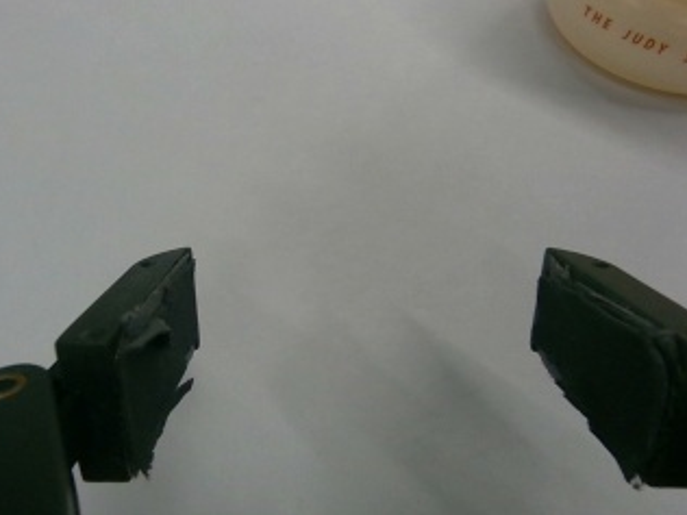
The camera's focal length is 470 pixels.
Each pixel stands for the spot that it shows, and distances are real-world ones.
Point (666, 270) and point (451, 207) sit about 6.7 cm from each other.
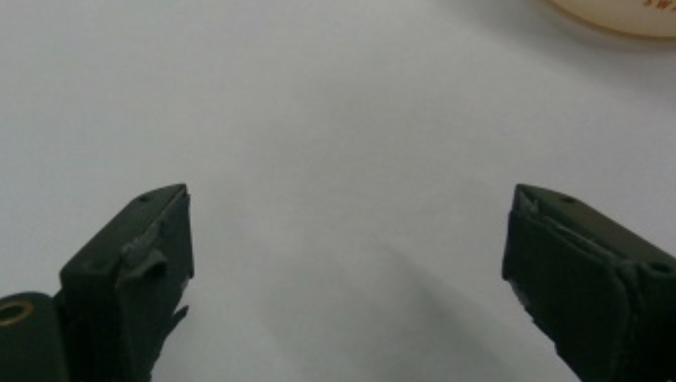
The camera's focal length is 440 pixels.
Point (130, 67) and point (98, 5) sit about 4.7 cm from each other.
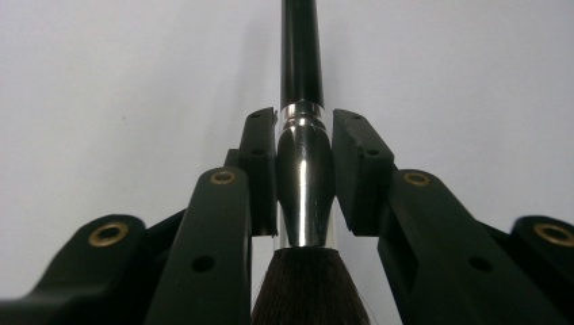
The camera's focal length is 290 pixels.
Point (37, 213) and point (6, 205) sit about 2.2 cm from each other.
